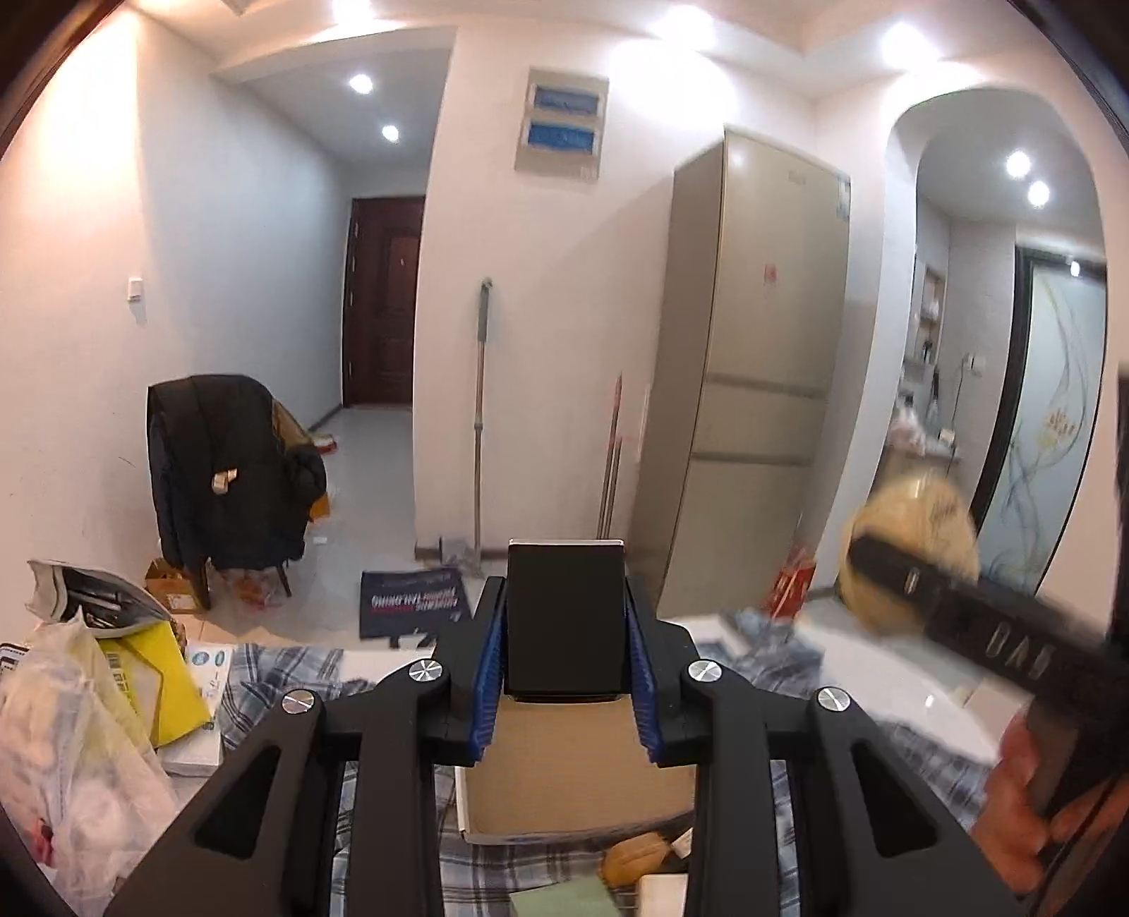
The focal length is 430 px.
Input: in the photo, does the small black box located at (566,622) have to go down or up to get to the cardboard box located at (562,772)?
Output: Down
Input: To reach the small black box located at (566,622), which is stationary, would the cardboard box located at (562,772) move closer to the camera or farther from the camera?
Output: Closer
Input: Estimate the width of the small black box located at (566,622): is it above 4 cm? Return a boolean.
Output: False
